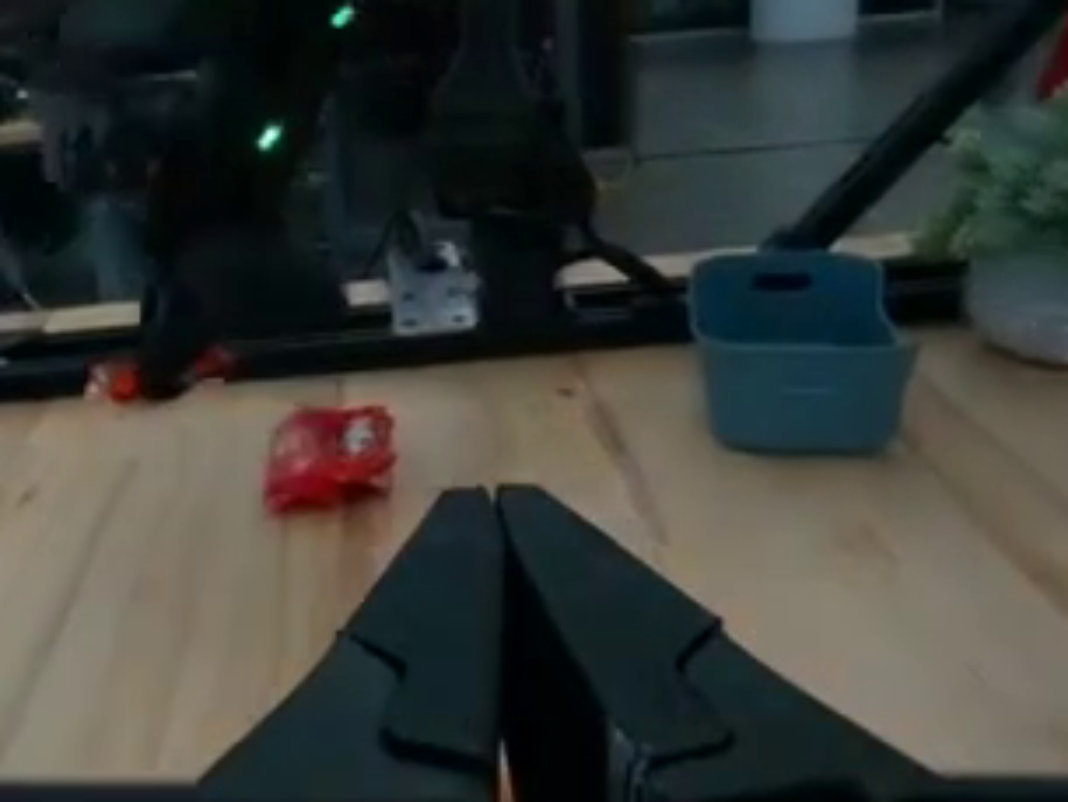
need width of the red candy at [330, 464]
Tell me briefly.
About 6.2 centimetres across.
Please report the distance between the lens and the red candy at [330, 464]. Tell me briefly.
Somewhere near 55.8 centimetres.
